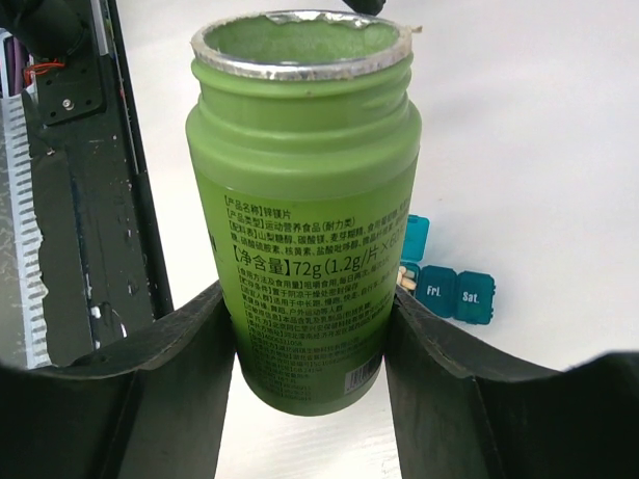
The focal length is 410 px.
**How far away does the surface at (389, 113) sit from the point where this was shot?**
0.073 metres

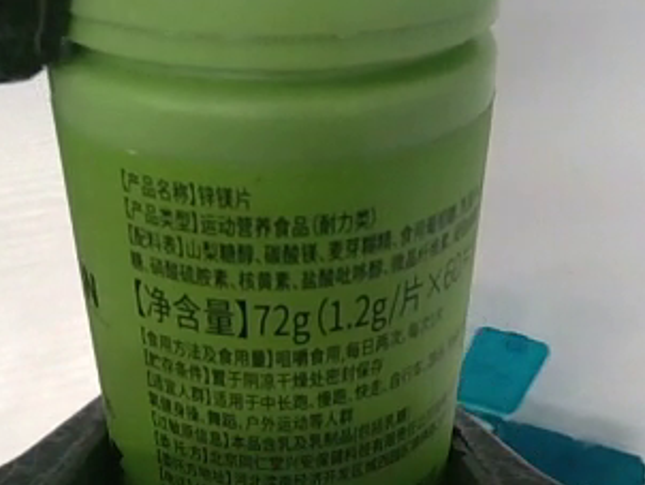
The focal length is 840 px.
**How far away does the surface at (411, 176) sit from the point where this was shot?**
0.080 metres

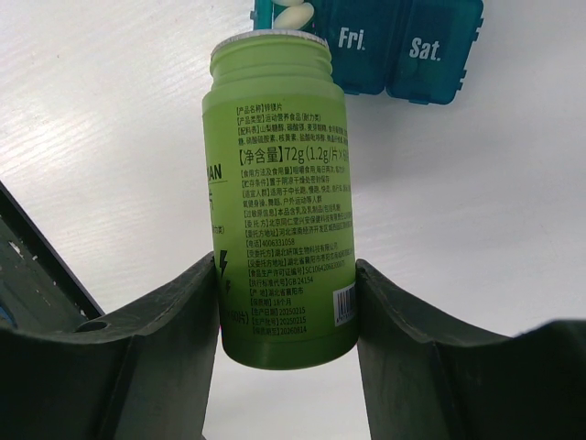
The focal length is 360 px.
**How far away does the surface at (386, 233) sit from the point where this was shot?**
0.203 metres

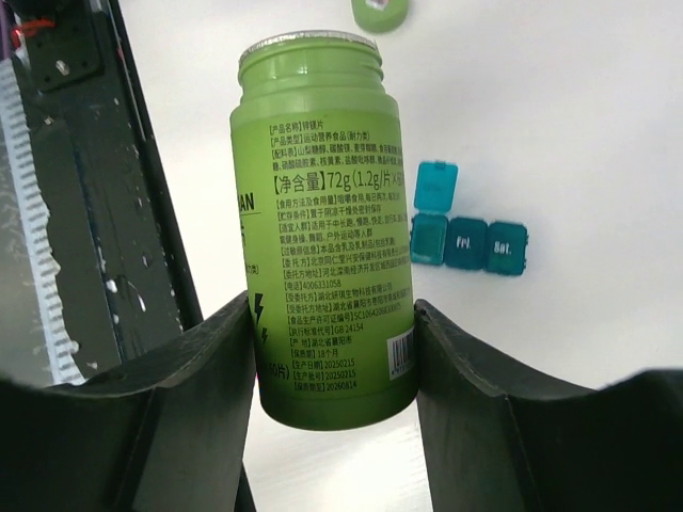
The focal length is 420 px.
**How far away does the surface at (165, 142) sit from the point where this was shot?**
0.383 metres

